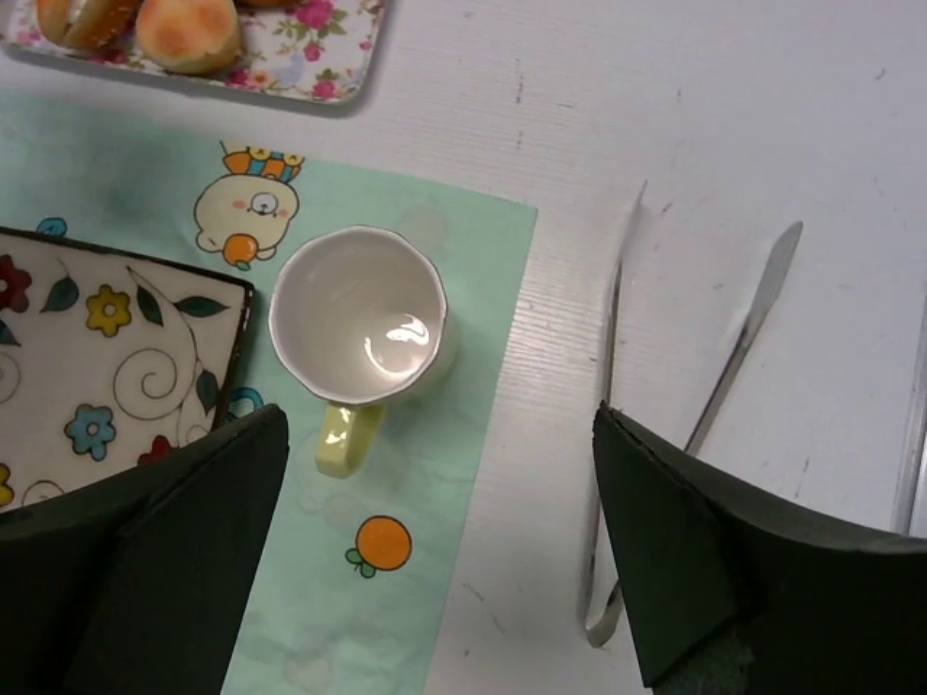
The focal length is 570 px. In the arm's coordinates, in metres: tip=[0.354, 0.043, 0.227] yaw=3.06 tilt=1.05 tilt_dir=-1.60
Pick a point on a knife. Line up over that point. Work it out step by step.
Knife: pixel (600, 630)
Where the gripper would land: (483, 436)
Offset right in the picture: about 0.071 m
Offset up in the picture: about -0.115 m
Picture right, in the arm's axes = (cos(yaw), sin(yaw)) = (cos(3.06), sin(3.06)) = (-0.997, 0.082)
Picture up, in the arm's axes = (-sin(yaw), cos(yaw)) = (-0.082, -0.997)
Move = offset right * picture right + offset up * picture up = 0.071 * (-0.997, 0.082) + (-0.115) * (-0.082, -0.997) = (-0.061, 0.120) m
Goal = tip + move = (0.354, 0.043) + (-0.061, 0.120) = (0.293, 0.163) m
Distance to move = sqrt((-0.061)^2 + 0.120^2) = 0.135 m
Lined up to begin with (within 0.02 m)? 0.135 >= 0.02, so no
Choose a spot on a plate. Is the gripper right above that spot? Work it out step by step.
Plate: pixel (307, 49)
Where the gripper would land: (483, 436)
Offset right in the picture: about -0.123 m
Offset up in the picture: about 0.268 m
Picture right, in the arm's axes = (cos(yaw), sin(yaw)) = (cos(3.06), sin(3.06)) = (-0.997, 0.082)
Picture up, in the arm's axes = (-sin(yaw), cos(yaw)) = (-0.082, -0.997)
Move = offset right * picture right + offset up * picture up = -0.123 * (-0.997, 0.082) + 0.268 * (-0.082, -0.997) = (0.101, -0.277) m
Goal = tip + move = (0.354, 0.043) + (0.101, -0.277) = (0.455, -0.234) m
Distance to move = sqrt(0.101^2 + (-0.277)^2) = 0.295 m
Lined up (within 0.02 m)? 0.295 >= 0.02, so no
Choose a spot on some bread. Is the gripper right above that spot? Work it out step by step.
Bread: pixel (191, 36)
Where the gripper would land: (483, 436)
Offset right in the picture: about -0.186 m
Offset up in the picture: about 0.253 m
Picture right, in the arm's axes = (cos(yaw), sin(yaw)) = (cos(3.06), sin(3.06)) = (-0.997, 0.082)
Picture up, in the arm's axes = (-sin(yaw), cos(yaw)) = (-0.082, -0.997)
Move = offset right * picture right + offset up * picture up = -0.186 * (-0.997, 0.082) + 0.253 * (-0.082, -0.997) = (0.165, -0.267) m
Goal = tip + move = (0.354, 0.043) + (0.165, -0.267) = (0.519, -0.224) m
Distance to move = sqrt(0.165^2 + (-0.267)^2) = 0.314 m
Lined up (within 0.02 m)? 0.314 >= 0.02, so no
